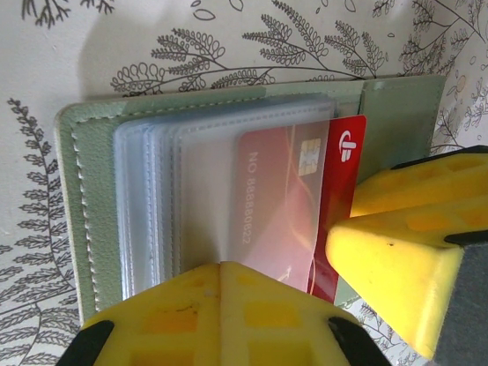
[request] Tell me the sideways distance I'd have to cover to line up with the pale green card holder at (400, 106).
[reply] right by 75mm
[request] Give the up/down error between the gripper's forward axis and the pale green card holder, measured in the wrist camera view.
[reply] up by 28mm
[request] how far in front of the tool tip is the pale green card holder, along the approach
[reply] around 66mm
